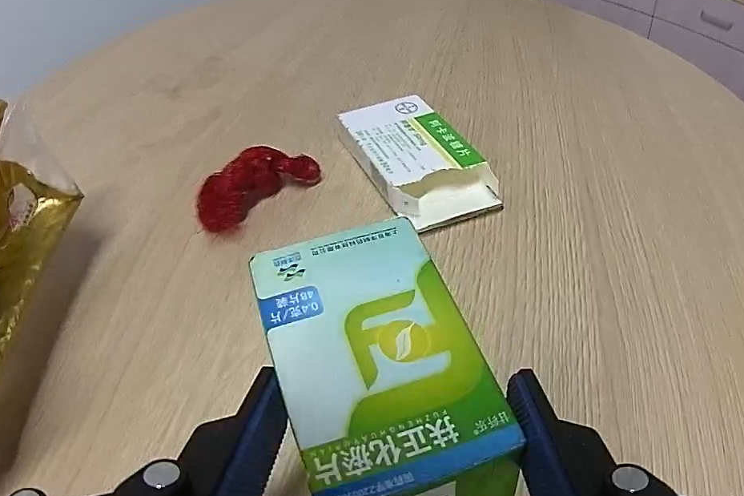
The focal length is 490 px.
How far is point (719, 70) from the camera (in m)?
1.160
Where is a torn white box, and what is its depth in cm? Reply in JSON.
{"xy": [422, 157], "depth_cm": 28.1}
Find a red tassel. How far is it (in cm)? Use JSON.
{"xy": [249, 182], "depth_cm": 27.0}
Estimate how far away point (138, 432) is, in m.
0.182
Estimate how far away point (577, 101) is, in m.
0.382
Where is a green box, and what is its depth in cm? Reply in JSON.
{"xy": [391, 370], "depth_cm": 10.9}
